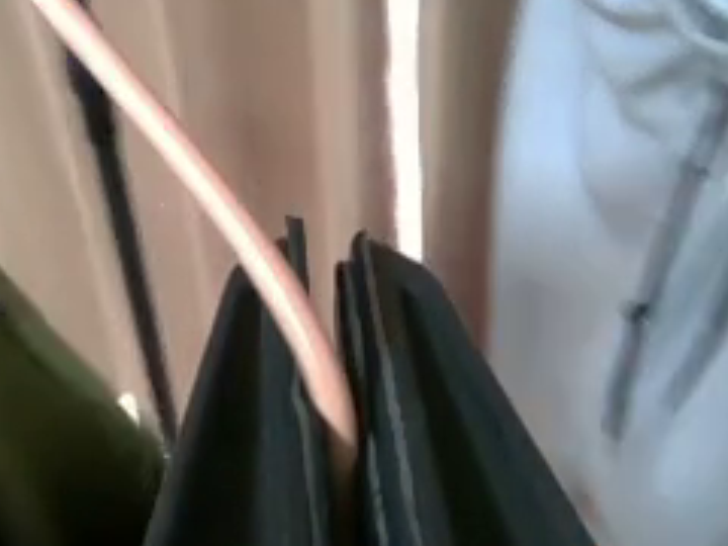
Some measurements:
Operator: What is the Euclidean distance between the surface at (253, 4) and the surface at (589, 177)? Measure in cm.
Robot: approx. 30.4 centimeters
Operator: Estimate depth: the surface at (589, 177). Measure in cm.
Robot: approx. 58.9 centimeters
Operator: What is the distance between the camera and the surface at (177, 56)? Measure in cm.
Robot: approx. 83.0 centimeters
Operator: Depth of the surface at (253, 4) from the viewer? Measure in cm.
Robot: approx. 74.6 centimeters
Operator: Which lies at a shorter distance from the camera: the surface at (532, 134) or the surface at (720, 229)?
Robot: the surface at (720, 229)
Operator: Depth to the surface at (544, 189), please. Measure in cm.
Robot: approx. 63.4 centimeters
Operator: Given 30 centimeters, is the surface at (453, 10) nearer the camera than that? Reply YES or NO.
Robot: NO
